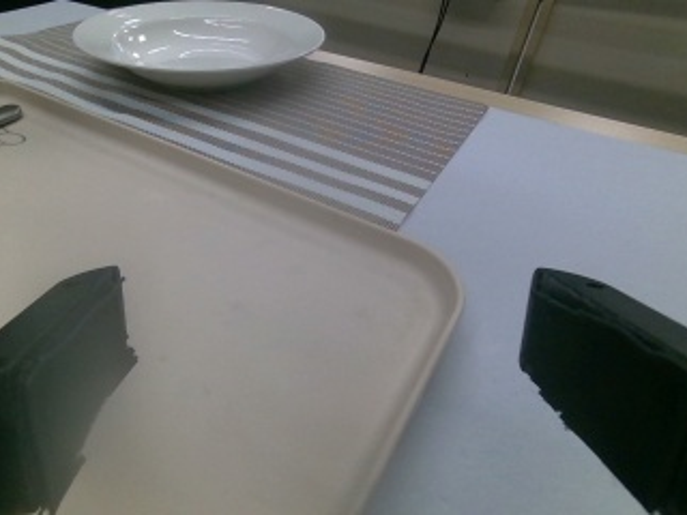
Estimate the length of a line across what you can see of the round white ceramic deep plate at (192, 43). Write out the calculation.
Real span ~ 19.0 cm
Opposite edges: (76, 45), (320, 45)
Span in pixels = 320 - 76 = 244 px
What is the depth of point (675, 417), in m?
0.065
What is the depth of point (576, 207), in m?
0.269
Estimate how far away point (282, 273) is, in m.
0.212
